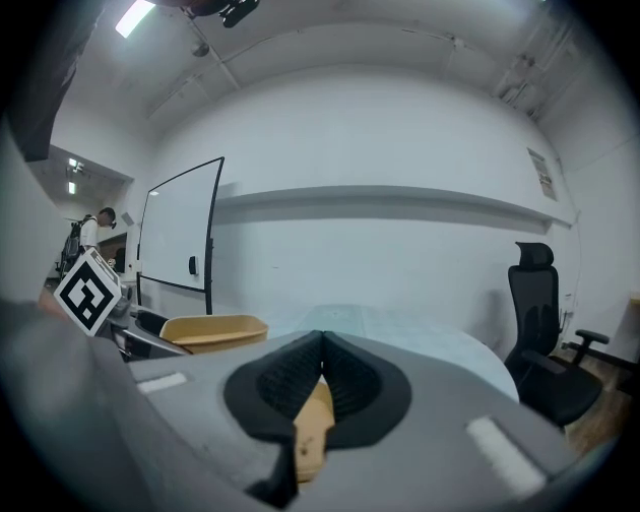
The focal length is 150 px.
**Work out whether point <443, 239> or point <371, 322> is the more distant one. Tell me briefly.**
Depth comparison of point <443, 239> and point <371, 322>: the farther is point <443, 239>.

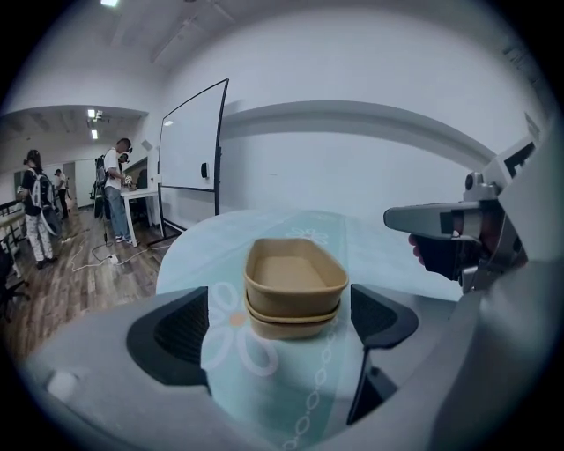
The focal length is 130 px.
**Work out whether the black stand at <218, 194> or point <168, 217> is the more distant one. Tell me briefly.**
Depth comparison of the black stand at <218, 194> and point <168, 217>: the farther is point <168, 217>.

